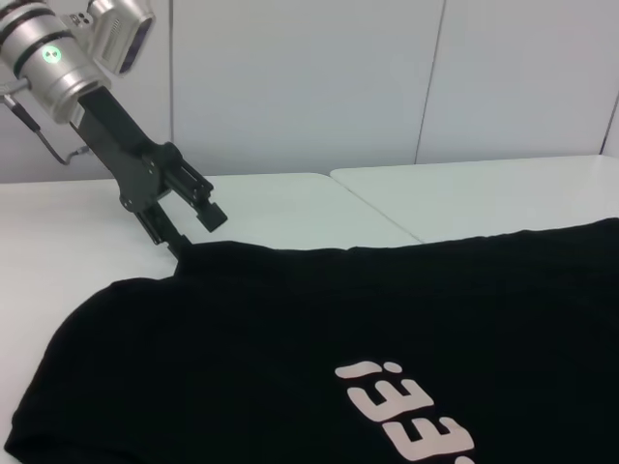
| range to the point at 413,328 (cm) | 48 |
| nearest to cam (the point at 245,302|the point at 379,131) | point at 245,302 |
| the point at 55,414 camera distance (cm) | 35 |
